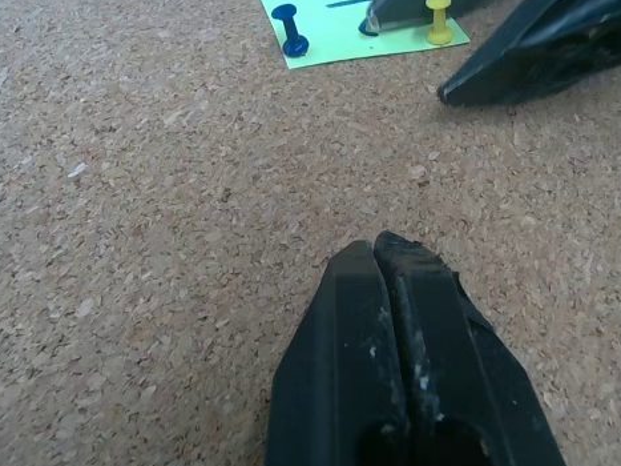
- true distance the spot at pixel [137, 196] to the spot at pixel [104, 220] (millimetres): 9
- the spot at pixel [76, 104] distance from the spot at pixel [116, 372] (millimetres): 74
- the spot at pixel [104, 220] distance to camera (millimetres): 113
